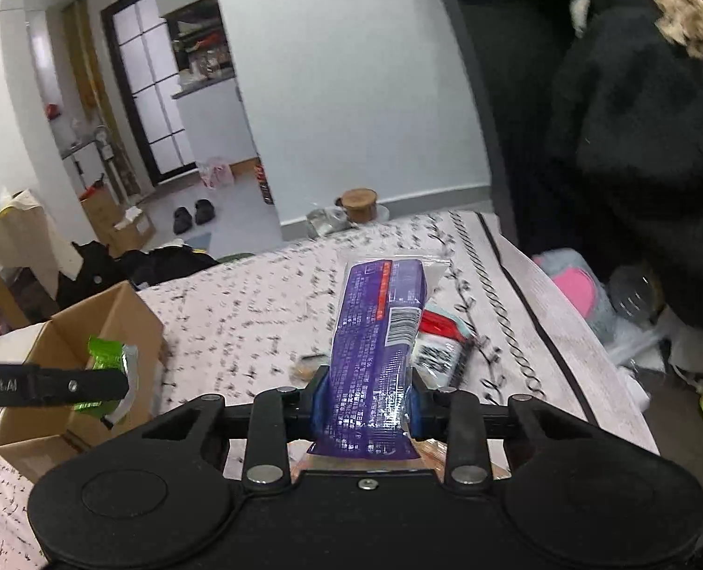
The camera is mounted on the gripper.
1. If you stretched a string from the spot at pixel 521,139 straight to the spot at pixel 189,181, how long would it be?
9.6 feet
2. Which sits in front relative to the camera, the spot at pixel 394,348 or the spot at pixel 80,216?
the spot at pixel 394,348
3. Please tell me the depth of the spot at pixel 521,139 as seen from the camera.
0.9 feet
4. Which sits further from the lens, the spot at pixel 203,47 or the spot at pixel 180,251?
the spot at pixel 203,47
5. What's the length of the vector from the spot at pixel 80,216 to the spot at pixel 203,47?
5.6 feet
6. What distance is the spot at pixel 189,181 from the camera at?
8.7 feet
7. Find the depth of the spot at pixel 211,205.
6.8 feet
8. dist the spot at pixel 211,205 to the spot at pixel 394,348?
7.3 feet
